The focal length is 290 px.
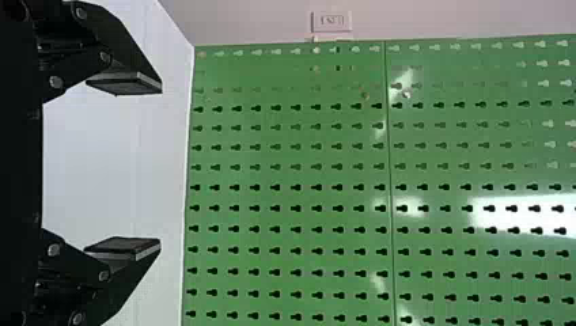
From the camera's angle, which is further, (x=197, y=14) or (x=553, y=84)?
(x=197, y=14)

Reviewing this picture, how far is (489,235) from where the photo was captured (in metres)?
0.637

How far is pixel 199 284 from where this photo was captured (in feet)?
2.173

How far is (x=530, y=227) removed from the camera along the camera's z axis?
0.634 m

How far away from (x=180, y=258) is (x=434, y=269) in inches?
22.02

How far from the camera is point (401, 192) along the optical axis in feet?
2.165

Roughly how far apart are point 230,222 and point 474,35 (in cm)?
86.8

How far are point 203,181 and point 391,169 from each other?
1.435 feet

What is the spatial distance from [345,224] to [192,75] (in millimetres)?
518

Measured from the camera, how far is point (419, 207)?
0.655m

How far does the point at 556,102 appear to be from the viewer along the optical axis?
2.178 feet

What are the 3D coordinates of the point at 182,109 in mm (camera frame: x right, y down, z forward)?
(-241, -129, 676)

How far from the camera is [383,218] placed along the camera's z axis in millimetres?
654

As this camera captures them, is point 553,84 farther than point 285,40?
No

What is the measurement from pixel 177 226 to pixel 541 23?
1.137m

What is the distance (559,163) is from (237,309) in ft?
2.591

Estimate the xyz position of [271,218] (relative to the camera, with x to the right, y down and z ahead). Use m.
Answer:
(-0.037, 0.120, 0.666)

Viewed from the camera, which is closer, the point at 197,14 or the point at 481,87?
the point at 481,87

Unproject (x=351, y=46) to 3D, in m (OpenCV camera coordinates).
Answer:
(0.157, -0.290, 0.717)

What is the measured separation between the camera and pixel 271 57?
725 millimetres

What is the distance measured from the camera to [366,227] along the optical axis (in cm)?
65.2
